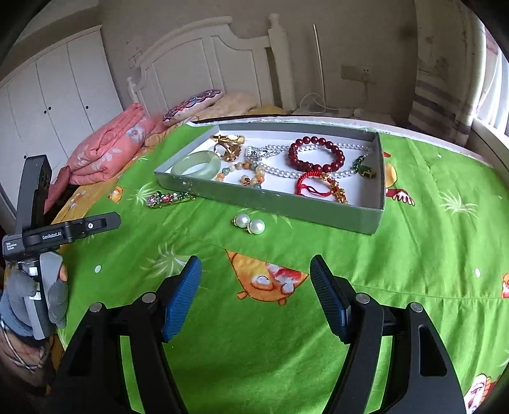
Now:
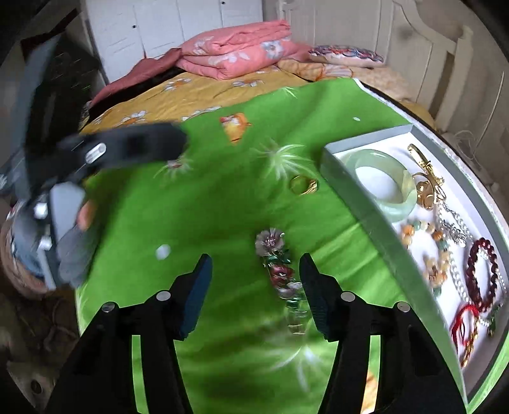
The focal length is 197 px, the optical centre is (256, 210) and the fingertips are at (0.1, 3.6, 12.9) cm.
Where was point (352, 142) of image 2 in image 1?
[173, 159]
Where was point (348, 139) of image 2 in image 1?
[169, 160]
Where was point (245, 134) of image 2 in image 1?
[122, 195]
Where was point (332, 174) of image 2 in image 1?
[169, 183]
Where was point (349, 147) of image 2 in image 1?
[172, 163]
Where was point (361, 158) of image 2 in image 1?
[180, 164]
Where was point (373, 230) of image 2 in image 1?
[197, 190]
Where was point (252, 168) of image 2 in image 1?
[128, 207]
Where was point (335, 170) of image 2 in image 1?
[169, 180]
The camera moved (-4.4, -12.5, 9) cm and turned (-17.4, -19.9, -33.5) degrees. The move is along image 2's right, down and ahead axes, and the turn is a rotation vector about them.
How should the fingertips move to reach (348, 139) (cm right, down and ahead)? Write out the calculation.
Same point in image 1: (169, 160)
Lens distortion: too large to triangulate
Depth ≈ 15.8 cm
Right of the camera ≈ 8.4 cm
Down from the camera ≈ -6.5 cm
From the fingertips = (right, down, depth) − fingertips = (8.4, -6.5, 15.8) − (0.1, 3.6, 12.9) = (8.3, -10.1, 2.9) cm
If I closed now, would that point be between the fingertips? no
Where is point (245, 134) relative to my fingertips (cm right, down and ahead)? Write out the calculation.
Same point in image 1: (122, 195)
Lens distortion: too large to triangulate
Depth ≈ 21.9 cm
Right of the camera ≈ -1.3 cm
Down from the camera ≈ -9.0 cm
From the fingertips = (right, down, depth) − fingertips = (-1.3, -9.0, 21.9) − (0.1, 3.6, 12.9) = (-1.4, -12.6, 9.0) cm
If I closed now, would that point be between the fingertips? no
